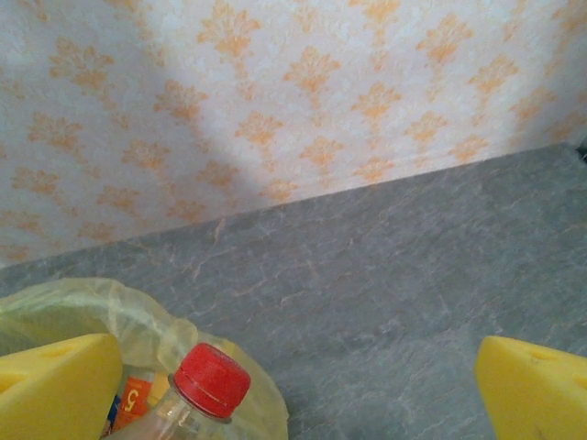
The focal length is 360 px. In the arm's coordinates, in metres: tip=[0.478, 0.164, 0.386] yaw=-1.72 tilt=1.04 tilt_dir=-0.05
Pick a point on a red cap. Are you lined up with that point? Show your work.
Red cap: at (215, 384)
Going straight down, the gripper lands at: (353, 425)
Offset right in the picture ~ -0.047 m
Offset up in the picture ~ 0.002 m
Picture right, in the arm's axes = (cos(yaw), sin(yaw)) = (cos(-1.72), sin(-1.72)) = (-0.149, -0.989)
Picture up, in the arm's axes = (-sin(yaw), cos(yaw)) = (0.989, -0.149)
Move = offset right * picture right + offset up * picture up = -0.047 * (-0.149, -0.989) + 0.002 * (0.989, -0.149) = (0.009, 0.046) m
Goal = tip + move = (0.478, 0.164) + (0.009, 0.046) = (0.487, 0.210) m
Length of the move = sqrt(0.009**2 + 0.046**2) = 0.047 m
Lined up (within 0.02 m)? 0.047 >= 0.02, so no
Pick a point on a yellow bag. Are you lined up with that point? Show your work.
Yellow bag: at (46, 313)
Going straight down, the gripper lands at: (353, 425)
Offset right in the picture ~ -0.167 m
Offset up in the picture ~ 0.046 m
Picture right, in the arm's axes = (cos(yaw), sin(yaw)) = (cos(-1.72), sin(-1.72)) = (-0.149, -0.989)
Picture up, in the arm's axes = (-sin(yaw), cos(yaw)) = (0.989, -0.149)
Move = offset right * picture right + offset up * picture up = -0.167 * (-0.149, -0.989) + 0.046 * (0.989, -0.149) = (0.070, 0.158) m
Goal = tip + move = (0.478, 0.164) + (0.070, 0.158) = (0.548, 0.322) m
Length of the move = sqrt(0.070**2 + 0.158**2) = 0.173 m
Lined up (within 0.02 m)? 0.173 >= 0.02, so no
